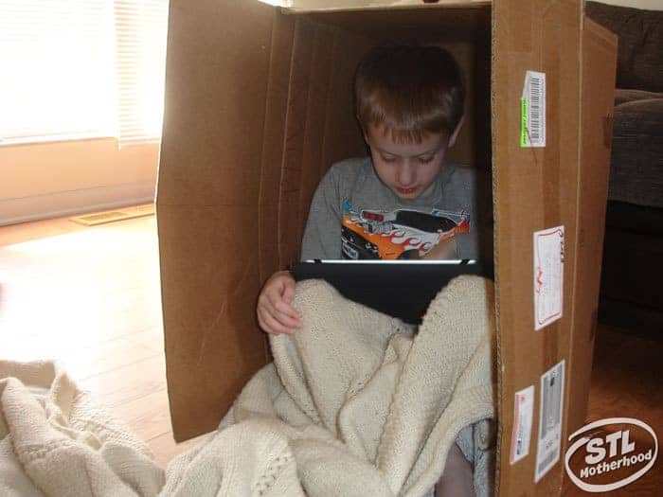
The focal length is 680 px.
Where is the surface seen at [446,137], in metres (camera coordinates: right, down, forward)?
(0.17, -0.17, 1.01)

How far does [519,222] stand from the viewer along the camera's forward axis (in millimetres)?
593

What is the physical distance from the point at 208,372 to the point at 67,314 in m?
0.75

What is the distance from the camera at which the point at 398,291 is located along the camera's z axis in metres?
0.90

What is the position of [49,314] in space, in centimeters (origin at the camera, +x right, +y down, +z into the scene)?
(-64, 15, 154)

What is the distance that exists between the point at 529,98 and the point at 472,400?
36 cm

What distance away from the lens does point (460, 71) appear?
3.51 feet

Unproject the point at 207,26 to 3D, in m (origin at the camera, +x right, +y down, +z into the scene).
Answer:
(-0.14, -0.26, 0.79)

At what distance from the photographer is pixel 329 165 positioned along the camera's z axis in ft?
3.69

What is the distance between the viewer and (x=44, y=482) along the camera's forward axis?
2.49 ft

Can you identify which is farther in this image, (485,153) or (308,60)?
(485,153)

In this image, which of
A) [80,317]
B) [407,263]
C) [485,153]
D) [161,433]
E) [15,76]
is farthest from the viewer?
[15,76]

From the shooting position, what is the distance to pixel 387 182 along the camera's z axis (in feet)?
3.43

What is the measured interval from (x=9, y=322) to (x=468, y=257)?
1029mm

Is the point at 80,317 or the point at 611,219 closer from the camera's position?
the point at 611,219

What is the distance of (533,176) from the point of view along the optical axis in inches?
23.9

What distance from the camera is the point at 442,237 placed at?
1.07 m

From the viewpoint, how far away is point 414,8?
0.82m

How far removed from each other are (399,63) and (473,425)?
53cm

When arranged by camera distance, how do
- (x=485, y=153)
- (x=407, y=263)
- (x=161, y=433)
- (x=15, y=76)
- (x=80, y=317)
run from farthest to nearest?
(x=15, y=76)
(x=80, y=317)
(x=485, y=153)
(x=161, y=433)
(x=407, y=263)

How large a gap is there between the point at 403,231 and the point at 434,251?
60 mm

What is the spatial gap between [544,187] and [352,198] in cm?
50
